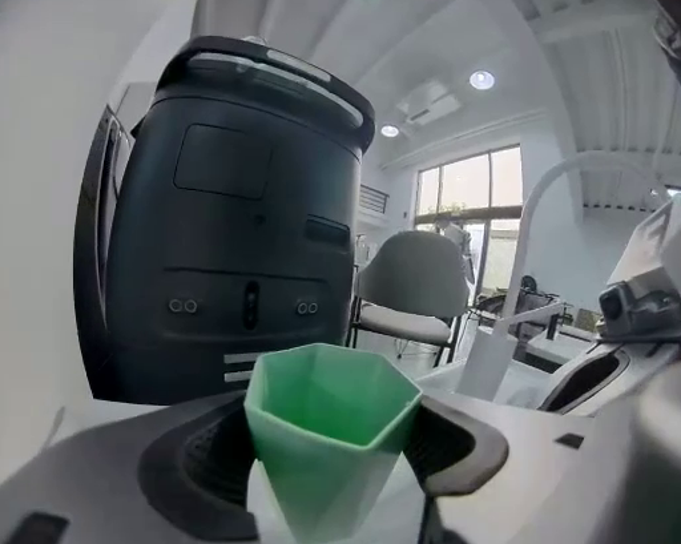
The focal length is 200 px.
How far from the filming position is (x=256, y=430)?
0.06m

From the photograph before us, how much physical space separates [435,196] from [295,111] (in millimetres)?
6301

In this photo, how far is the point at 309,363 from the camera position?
10.7 centimetres

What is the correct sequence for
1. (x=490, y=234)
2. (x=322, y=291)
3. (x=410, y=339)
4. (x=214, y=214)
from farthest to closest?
(x=490, y=234) > (x=410, y=339) > (x=322, y=291) > (x=214, y=214)

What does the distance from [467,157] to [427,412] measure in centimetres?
648.0

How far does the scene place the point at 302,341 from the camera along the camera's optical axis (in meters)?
0.40

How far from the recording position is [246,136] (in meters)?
0.30

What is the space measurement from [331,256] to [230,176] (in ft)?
0.81

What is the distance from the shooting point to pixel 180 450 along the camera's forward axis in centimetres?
3.8

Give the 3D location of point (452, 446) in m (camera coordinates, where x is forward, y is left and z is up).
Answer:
(0.058, -0.046, -0.068)

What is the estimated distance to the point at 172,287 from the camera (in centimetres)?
26.0

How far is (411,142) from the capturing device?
530.2 centimetres

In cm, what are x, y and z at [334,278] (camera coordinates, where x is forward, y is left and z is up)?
(44.1, 1.3, -1.5)

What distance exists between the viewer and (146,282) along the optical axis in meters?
0.24

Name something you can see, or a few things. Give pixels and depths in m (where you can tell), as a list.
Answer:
- green faceted cup (333, 434)
- tall dark machine (236, 213): 0.306 m

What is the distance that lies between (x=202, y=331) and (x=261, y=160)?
0.32 metres

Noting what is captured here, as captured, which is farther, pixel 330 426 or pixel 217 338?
pixel 217 338

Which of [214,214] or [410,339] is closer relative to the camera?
[214,214]
